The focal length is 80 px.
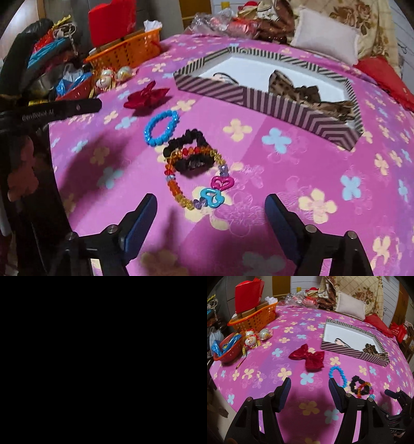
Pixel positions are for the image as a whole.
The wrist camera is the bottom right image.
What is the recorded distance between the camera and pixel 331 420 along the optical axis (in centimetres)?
13.6

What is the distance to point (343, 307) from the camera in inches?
28.95

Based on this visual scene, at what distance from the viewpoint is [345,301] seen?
0.721m

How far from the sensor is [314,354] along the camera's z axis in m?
0.233

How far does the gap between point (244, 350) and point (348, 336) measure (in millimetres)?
468

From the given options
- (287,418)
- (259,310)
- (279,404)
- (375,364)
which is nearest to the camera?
(279,404)

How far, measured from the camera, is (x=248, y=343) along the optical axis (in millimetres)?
236

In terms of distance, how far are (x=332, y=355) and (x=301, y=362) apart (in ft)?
0.344

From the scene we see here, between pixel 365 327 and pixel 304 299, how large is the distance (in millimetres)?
710

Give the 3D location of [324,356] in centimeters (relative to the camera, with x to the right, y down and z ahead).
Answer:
(4.3, -1.2, 23.5)

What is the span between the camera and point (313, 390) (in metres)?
0.183

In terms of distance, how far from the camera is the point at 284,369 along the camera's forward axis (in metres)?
0.215

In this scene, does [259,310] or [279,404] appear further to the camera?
[259,310]

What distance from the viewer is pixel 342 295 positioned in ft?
2.370

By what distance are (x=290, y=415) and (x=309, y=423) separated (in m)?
0.045

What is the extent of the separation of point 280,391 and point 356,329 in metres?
0.478

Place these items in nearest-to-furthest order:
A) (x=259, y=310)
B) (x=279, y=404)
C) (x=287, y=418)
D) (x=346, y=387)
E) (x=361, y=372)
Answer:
(x=279, y=404)
(x=287, y=418)
(x=346, y=387)
(x=361, y=372)
(x=259, y=310)

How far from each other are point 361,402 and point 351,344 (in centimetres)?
30.4

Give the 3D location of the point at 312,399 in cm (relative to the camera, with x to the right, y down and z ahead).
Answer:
(0.6, 9.0, 16.8)

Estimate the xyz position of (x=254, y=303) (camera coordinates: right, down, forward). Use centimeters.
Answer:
(-28.1, -28.9, 25.3)

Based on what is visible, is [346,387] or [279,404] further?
[346,387]

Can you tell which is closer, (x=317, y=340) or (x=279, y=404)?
(x=279, y=404)

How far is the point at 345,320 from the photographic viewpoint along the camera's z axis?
19.95 inches
